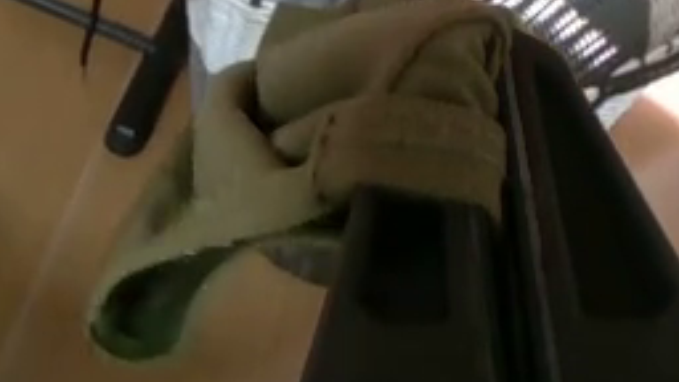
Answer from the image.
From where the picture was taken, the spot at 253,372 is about 829 millimeters away.
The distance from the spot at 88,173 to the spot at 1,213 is 82 millimeters.
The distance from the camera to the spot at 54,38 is 862 millimeters.
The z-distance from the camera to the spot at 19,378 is 769 millimeters.
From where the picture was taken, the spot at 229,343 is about 835 millimeters away.
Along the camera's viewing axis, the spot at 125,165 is 848 millimeters out.
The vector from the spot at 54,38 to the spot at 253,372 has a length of 377 millimeters.
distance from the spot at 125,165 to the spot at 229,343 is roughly 195 millimeters
